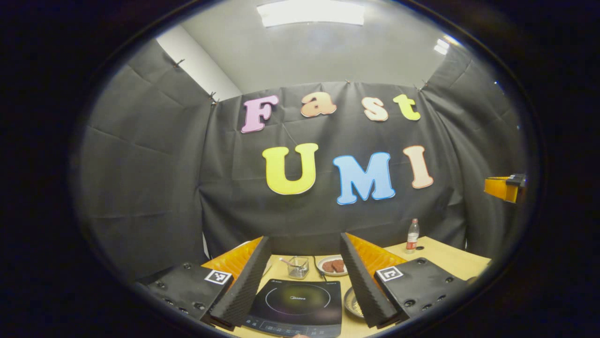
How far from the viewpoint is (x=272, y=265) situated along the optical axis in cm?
70.0

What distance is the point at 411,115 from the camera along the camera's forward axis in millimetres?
923

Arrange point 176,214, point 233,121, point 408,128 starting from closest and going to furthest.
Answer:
point 176,214 < point 408,128 < point 233,121

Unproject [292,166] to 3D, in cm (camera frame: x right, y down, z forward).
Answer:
(-4.9, -3.4, 97.0)

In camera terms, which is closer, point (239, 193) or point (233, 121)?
point (239, 193)

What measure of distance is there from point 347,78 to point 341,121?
81.38 inches

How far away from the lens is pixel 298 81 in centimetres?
243.0

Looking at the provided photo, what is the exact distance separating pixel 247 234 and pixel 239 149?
0.693m

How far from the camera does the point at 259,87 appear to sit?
2532 mm

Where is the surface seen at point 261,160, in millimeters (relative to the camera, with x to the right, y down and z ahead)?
(-261, -87, 1004)

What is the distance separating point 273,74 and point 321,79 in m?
0.899

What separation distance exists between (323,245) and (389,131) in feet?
3.318

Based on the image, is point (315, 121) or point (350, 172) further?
point (315, 121)

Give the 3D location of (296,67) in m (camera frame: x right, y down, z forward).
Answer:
(-0.058, -2.075, 2.048)

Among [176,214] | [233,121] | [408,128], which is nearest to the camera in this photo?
[176,214]

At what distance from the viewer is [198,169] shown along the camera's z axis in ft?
3.169

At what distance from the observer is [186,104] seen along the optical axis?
82.6 cm

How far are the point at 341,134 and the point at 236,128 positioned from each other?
82.2 centimetres

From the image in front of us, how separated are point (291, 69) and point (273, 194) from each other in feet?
8.249

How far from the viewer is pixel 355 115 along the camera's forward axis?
98.8 centimetres

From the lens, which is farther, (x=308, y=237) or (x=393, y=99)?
(x=393, y=99)

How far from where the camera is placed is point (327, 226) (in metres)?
0.859

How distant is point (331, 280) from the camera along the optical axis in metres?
0.514
